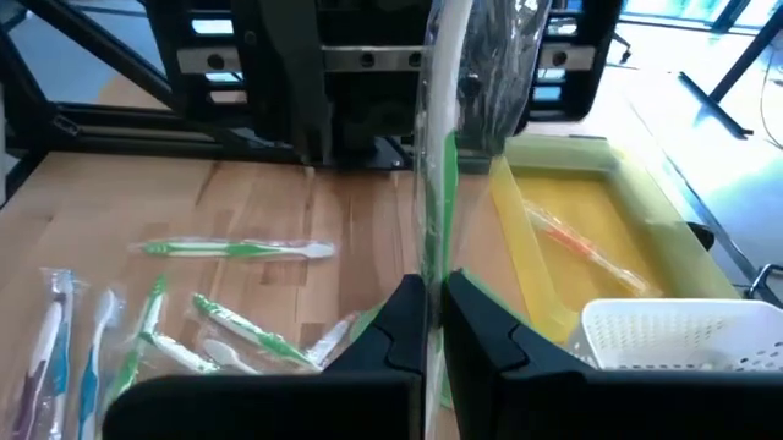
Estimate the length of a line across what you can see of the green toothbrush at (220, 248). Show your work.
Actual span ~ 18.8 cm
Edges: (142, 247), (334, 251)
Span in pixels = sqrt((334 - 142)**2 + (251 - 247)**2) = 192 px
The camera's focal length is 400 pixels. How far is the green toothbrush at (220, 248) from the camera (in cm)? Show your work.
Depth = focal length * actual span / span in pixels = 400 * 18.8 / 192 = 39.2 cm
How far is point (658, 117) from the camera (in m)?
2.411
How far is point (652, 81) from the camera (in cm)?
274.1
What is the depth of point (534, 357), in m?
0.062
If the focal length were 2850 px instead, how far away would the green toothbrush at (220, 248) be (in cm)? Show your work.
Depth = focal length * actual span / span in pixels = 2850 * 18.8 / 192 = 279.1 cm
